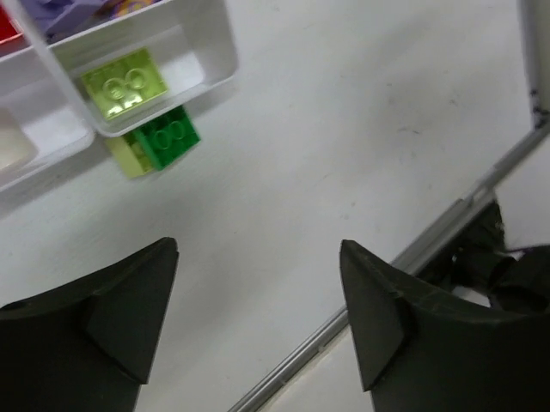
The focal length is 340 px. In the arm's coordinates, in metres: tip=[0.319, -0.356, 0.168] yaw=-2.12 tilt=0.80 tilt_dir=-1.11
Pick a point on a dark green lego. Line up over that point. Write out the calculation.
Dark green lego: pixel (165, 137)
Spot straight below the gripper: (175, 192)
Error right in the image ≈ -0.012 m
Error up in the image ≈ 0.045 m
Image right, in the arm's axes = (cos(yaw), sin(yaw)) = (cos(-2.12), sin(-2.12)) = (-0.522, -0.853)
Image up, in the arm's axes = (-sin(yaw), cos(yaw)) = (0.853, -0.522)
Move = error right · image right + error up · image up = -0.012 · (-0.522, -0.853) + 0.045 · (0.853, -0.522) = (0.045, -0.013) m
New position = tip + move = (0.319, -0.356) + (0.045, -0.013) = (0.364, -0.369) m
Distance to move = √(0.045² + (-0.013)²) = 0.047 m
Lined up before moving (within 0.02 m)? 0.047 ≥ 0.02, so no
